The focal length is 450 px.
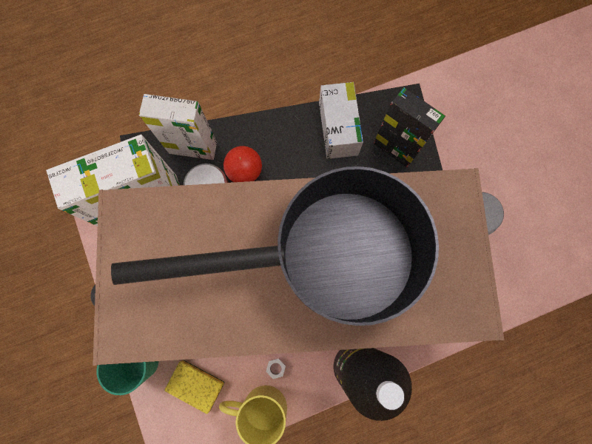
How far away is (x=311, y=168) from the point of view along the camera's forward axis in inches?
35.91

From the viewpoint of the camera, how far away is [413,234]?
54.3 centimetres

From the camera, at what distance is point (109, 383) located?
741 mm

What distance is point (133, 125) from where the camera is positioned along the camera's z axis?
1.658 meters

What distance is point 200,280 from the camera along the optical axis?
559 mm

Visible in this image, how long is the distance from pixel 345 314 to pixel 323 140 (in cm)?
47.2

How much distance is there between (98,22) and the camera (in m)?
1.748

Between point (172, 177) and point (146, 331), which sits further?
point (172, 177)

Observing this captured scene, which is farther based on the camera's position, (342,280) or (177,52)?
(177,52)

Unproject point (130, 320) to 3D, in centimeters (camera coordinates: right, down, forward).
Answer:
(-20.3, 12.1, 54.9)

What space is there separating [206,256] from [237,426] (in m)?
0.384

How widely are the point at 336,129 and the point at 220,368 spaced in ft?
1.632

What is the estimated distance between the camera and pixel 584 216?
2.922ft

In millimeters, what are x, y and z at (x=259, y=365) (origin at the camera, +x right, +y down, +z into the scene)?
(-68, 267, 834)

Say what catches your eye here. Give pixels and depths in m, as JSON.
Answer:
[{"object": "box", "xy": [340, 120], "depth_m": 0.855}, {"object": "nut", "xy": [271, 372], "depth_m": 0.815}, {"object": "pot", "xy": [333, 249], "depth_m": 0.562}]

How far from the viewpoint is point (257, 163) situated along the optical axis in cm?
85.6

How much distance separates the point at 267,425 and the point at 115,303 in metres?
0.408

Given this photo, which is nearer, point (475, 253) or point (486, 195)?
point (475, 253)
